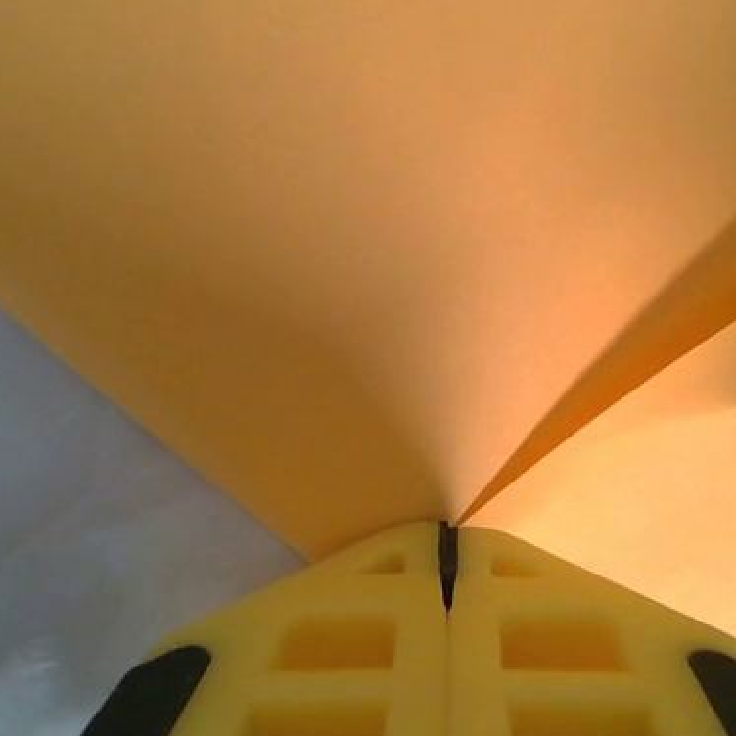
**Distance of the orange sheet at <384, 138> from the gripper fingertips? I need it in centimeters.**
5.3 centimeters

